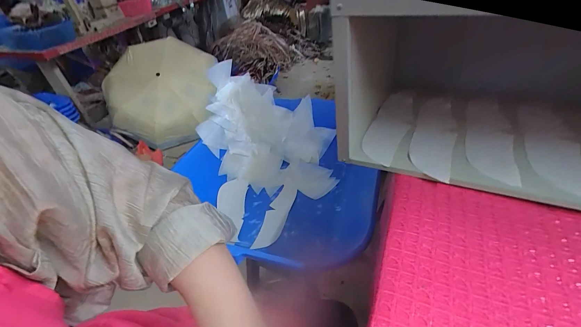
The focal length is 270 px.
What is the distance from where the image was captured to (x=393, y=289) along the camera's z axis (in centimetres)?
27.5

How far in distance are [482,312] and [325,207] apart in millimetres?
534

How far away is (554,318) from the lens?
244 millimetres

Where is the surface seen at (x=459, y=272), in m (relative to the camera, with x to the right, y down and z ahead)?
(0.176, 0.113, 0.285)

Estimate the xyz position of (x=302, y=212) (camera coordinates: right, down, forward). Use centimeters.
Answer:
(3.5, 14.0, 79.0)

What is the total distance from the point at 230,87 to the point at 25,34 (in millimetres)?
1392

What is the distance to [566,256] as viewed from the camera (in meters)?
0.285

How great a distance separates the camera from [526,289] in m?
0.265

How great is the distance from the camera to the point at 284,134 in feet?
3.197

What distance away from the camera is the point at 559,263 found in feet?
0.920

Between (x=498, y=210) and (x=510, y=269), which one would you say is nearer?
(x=510, y=269)

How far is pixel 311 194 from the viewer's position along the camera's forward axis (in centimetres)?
84.0

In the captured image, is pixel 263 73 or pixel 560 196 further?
pixel 263 73

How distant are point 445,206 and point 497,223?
5.6cm

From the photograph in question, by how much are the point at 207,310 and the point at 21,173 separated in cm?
16.7

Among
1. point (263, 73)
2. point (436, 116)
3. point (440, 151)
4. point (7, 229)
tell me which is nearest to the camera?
point (7, 229)

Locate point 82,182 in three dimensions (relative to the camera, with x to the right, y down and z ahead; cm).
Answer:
(-15.8, 1.4, 20.8)

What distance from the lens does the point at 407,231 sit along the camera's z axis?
32.6cm

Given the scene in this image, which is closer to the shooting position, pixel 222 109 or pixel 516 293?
pixel 516 293

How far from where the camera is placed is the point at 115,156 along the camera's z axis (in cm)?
24.5

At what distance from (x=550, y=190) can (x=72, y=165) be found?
0.502 meters

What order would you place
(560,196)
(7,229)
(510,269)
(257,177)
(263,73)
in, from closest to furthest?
(7,229) < (510,269) < (560,196) < (257,177) < (263,73)

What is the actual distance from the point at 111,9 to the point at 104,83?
0.667 m
